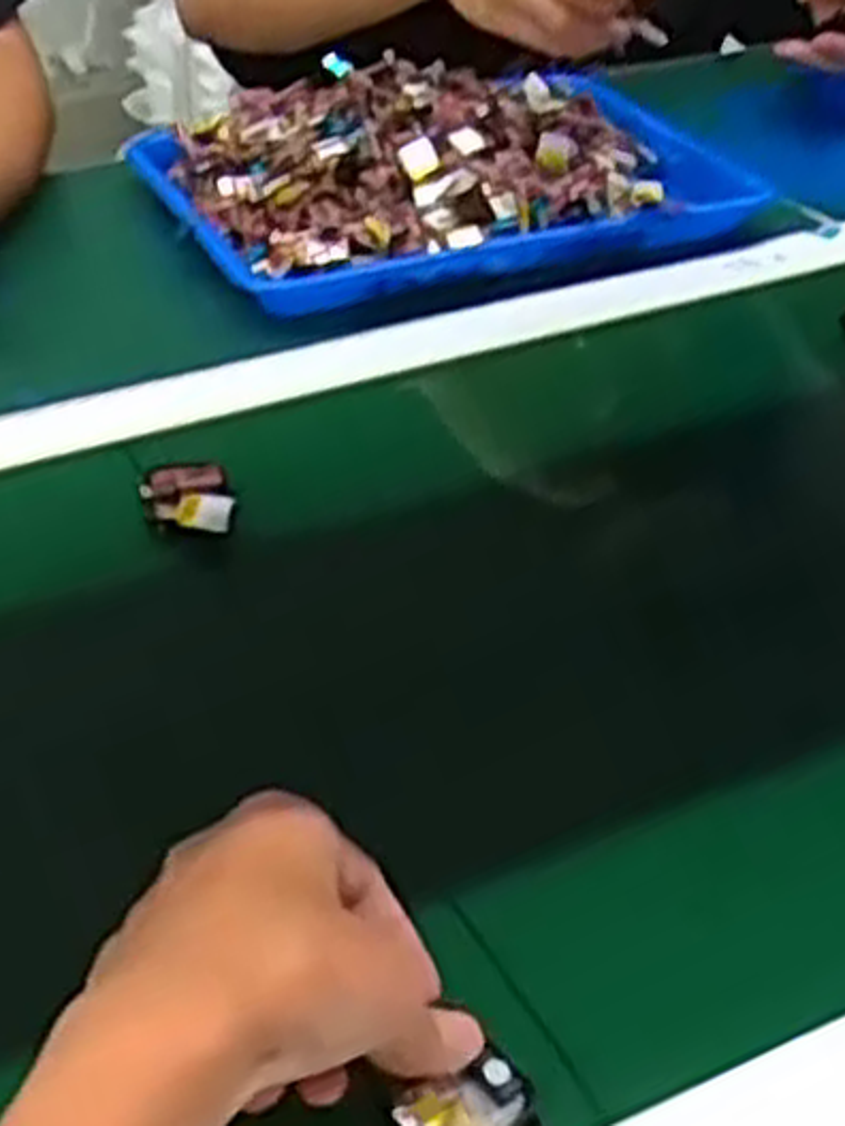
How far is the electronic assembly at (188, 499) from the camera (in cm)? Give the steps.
Edge pixels: (140, 498), (236, 498)
Physical size ≈ 4.2 cm
Size in pixels = 236 - 140 = 96 px
Focal length ≈ 1550 px
Distance from the camera = focal length × physical size / size in pixels = 1550 × 4.2 / 96 = 67.8 cm
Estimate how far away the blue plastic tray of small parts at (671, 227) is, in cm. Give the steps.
Edge pixels: (124, 149), (773, 199)
Physical size ≈ 38.9 cm
Size in pixels = √((773 - 124)² + (199 - 149)²) = 651 px
Distance from the camera = focal length × physical size / size in pixels = 1550 × 38.9 / 651 = 92.6 cm
